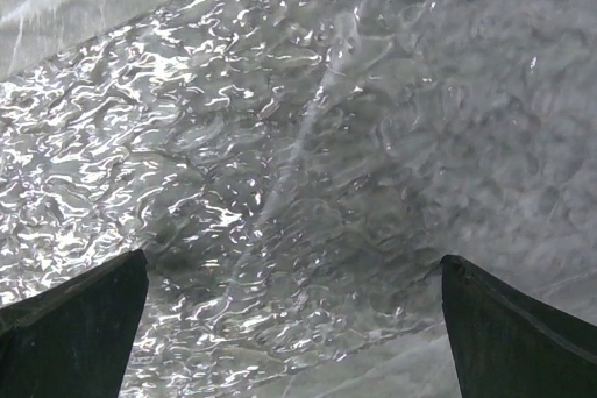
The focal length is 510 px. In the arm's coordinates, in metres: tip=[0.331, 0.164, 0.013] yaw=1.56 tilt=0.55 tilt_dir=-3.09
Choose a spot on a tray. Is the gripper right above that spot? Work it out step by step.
Tray: at (156, 180)
Going straight down, the gripper lands at: (291, 256)
Error right in the image ≈ -0.039 m
Error up in the image ≈ 0.025 m
Image right, in the arm's axes = (cos(yaw), sin(yaw)) = (cos(1.56), sin(1.56)) = (0.011, 1.000)
Image up, in the arm's axes = (-sin(yaw), cos(yaw)) = (-1.000, 0.011)
Move = error right × image right + error up × image up = -0.039 × (0.011, 1.000) + 0.025 × (-1.000, 0.011) = (-0.025, -0.039) m
Goal = tip + move = (0.331, 0.164) + (-0.025, -0.039) = (0.306, 0.125) m
Distance to move = √((-0.025)² + (-0.039)²) = 0.046 m
Lined up (within 0.02 m)? 0.046 ≥ 0.02, so no
